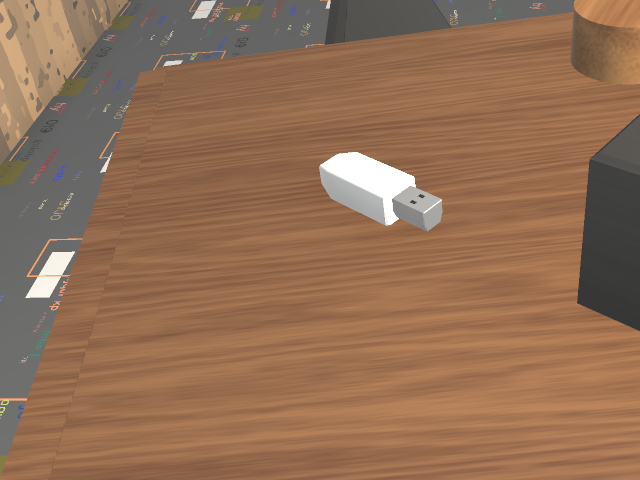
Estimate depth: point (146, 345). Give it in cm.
I'd estimate 20.9 centimeters.
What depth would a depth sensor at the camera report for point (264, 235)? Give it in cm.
I'd say 23.9 centimeters.
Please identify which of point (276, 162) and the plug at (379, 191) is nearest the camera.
Pretty sure it's the plug at (379, 191).
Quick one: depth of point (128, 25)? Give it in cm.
Around 108.8 centimeters.
